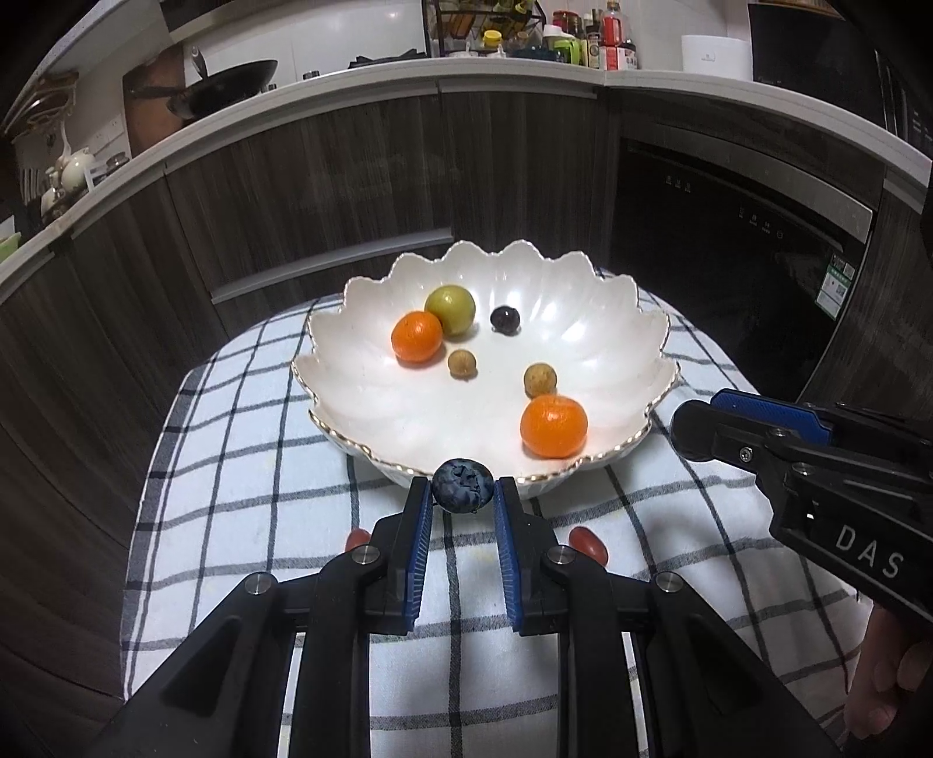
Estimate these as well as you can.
**Question:** To bring the camera into contact with one of the red cherry tomato at (x=584, y=540) or the blueberry at (x=461, y=485), which needs more travel?
**Answer:** the red cherry tomato

**Question:** If the only one of the red cherry tomato at (x=584, y=540) and the blueberry at (x=461, y=485) left unmoved is the one nearest the lens, is the red cherry tomato at (x=584, y=540) left unmoved?
**Answer:** no

